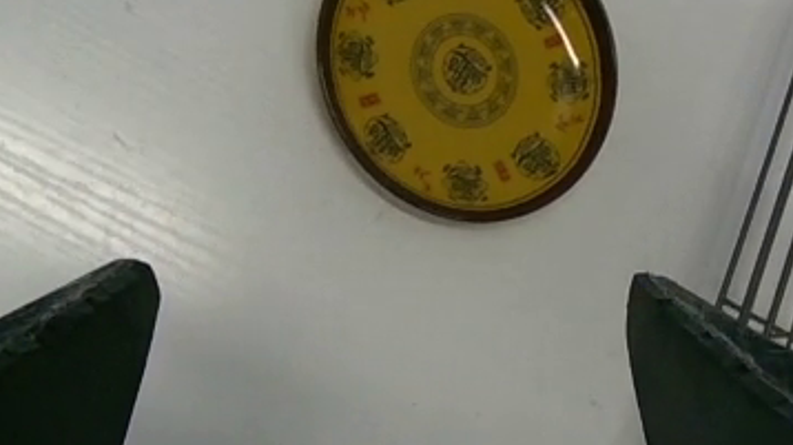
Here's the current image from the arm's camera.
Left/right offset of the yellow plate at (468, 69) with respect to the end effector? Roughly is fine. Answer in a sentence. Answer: Centering the tool tip on the yellow plate at (468, 69) calls for a sideways translation of 26mm to the right.
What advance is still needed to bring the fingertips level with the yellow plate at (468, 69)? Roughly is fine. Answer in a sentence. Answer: Along the gripper's pointing direction, the yellow plate at (468, 69) lies ahead of the fingertips by 221mm.
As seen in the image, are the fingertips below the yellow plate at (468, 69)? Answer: Yes.
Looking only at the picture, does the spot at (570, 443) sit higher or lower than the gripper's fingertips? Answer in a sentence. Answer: The spot at (570, 443) is lower in the picture.
